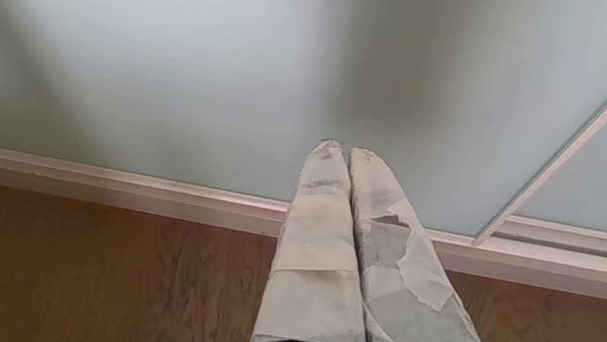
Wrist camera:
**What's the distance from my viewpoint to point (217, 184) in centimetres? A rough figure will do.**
73

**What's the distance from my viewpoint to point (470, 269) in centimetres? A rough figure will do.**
83

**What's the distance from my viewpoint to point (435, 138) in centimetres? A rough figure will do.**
55

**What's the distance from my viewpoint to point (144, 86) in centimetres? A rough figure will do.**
55

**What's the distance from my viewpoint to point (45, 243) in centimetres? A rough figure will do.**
79

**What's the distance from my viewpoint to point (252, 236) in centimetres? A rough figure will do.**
83

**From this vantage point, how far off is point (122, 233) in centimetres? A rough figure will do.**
81

